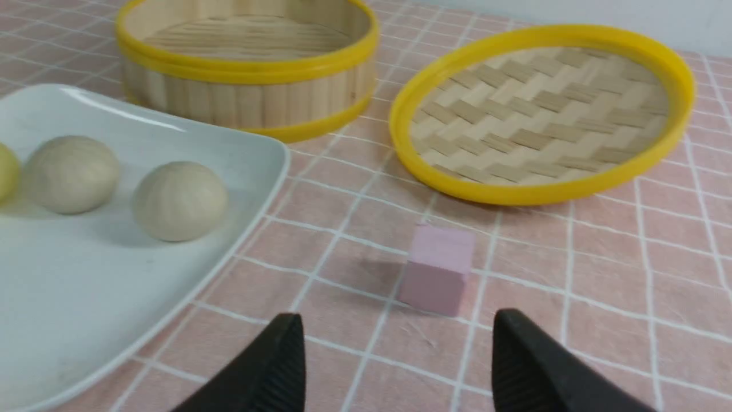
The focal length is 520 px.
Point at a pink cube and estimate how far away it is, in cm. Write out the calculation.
Pixel: (443, 246)
Edge pixels: (426, 310), (448, 228)
Apparent span = √((448 - 426)² + (310 - 228)²) = 85 px
Actual span ≈ 4.8 cm
Depth = focal length × actual span / apparent span = 520 × 4.8 / 85 = 29.4 cm
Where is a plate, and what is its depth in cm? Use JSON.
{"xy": [545, 113], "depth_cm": 43.1}
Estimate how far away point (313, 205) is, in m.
0.36
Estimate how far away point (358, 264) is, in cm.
31.6
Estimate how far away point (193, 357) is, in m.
0.26
